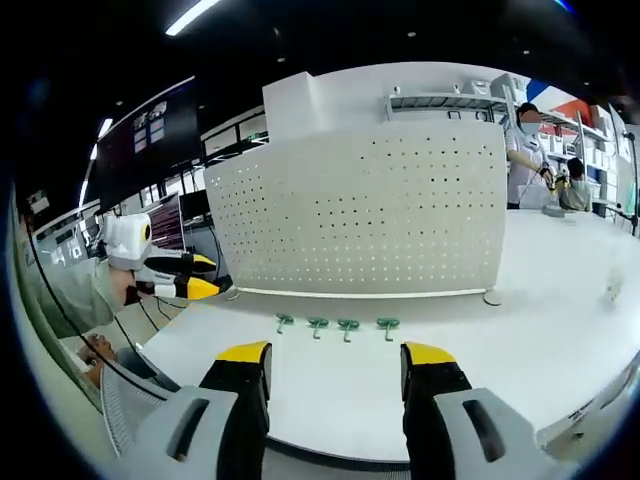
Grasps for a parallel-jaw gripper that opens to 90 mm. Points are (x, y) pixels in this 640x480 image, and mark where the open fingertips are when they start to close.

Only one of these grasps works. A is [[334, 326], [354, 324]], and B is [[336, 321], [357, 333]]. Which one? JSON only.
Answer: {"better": "B", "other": "finger_hits_object"}

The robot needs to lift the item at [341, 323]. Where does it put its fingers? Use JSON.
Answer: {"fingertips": [[334, 321], [359, 333]]}

